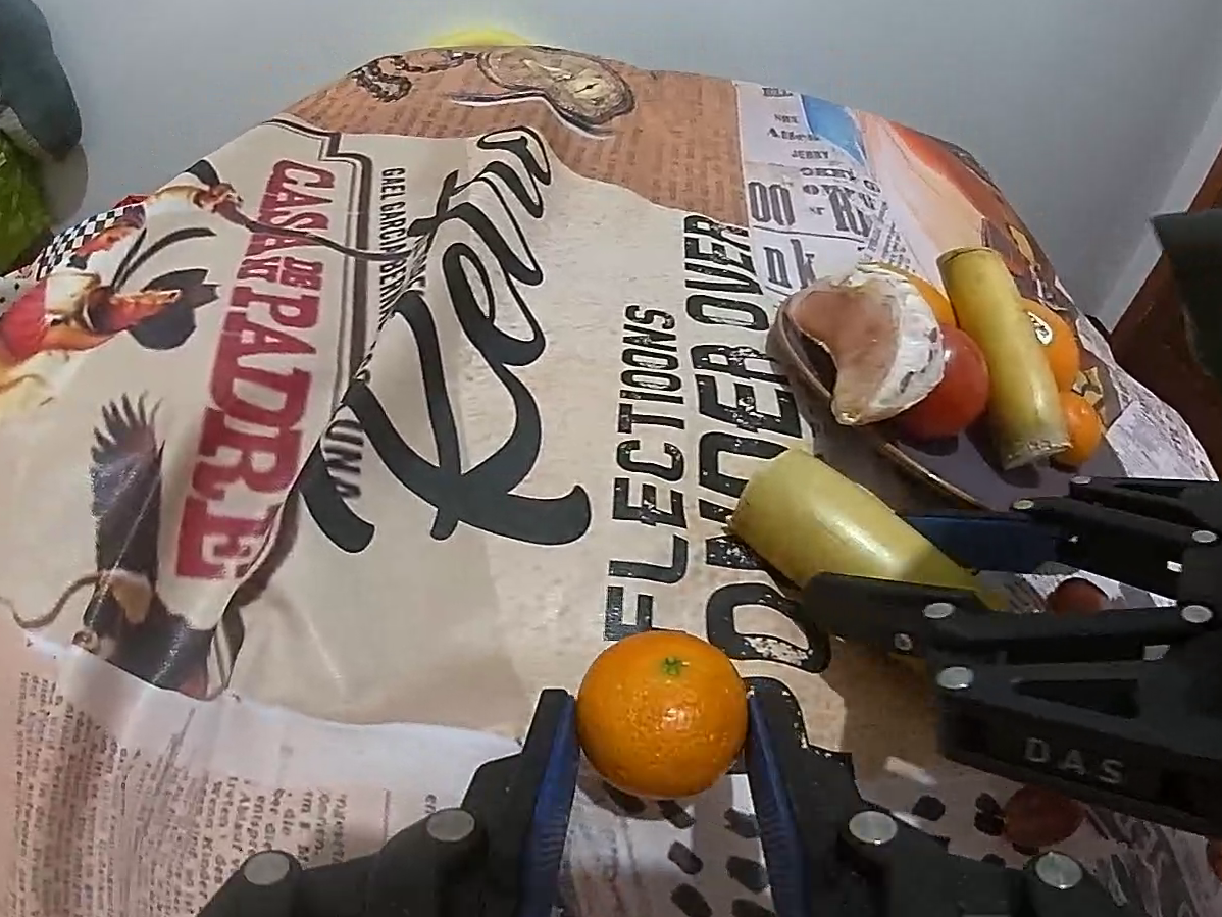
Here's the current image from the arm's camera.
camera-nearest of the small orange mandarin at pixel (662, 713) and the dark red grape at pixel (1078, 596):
small orange mandarin
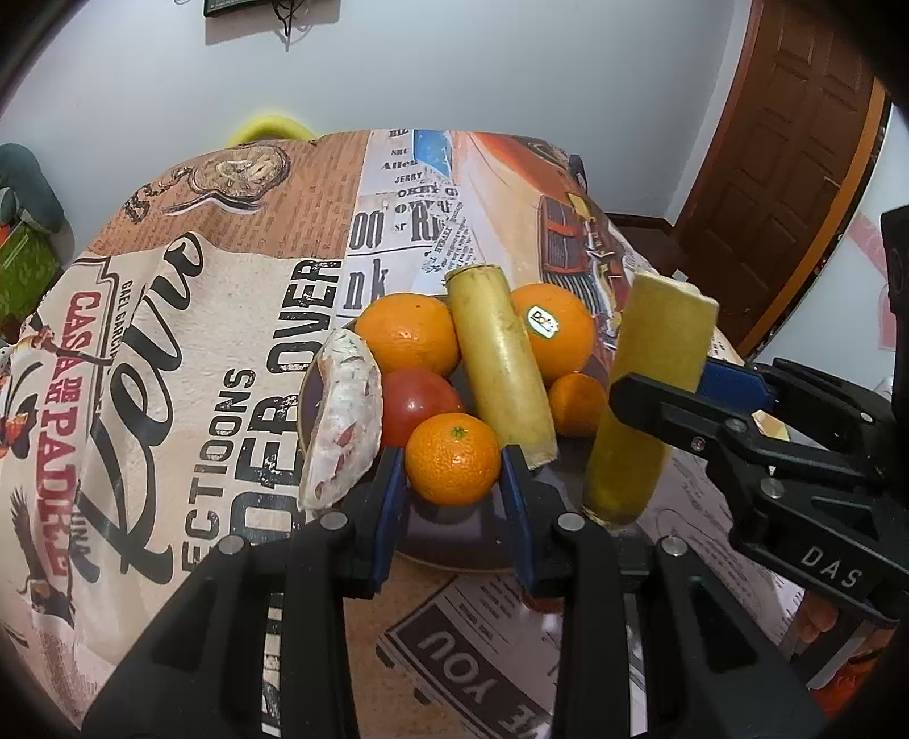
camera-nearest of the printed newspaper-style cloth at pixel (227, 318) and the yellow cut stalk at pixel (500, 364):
yellow cut stalk
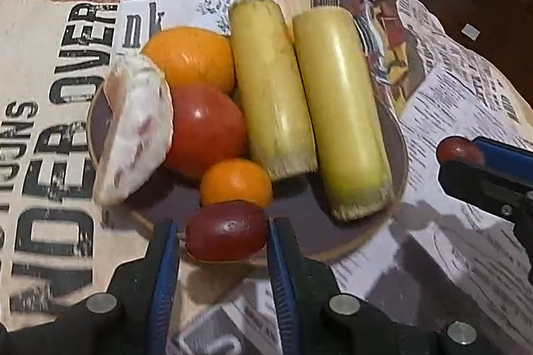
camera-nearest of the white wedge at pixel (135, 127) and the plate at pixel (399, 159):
white wedge
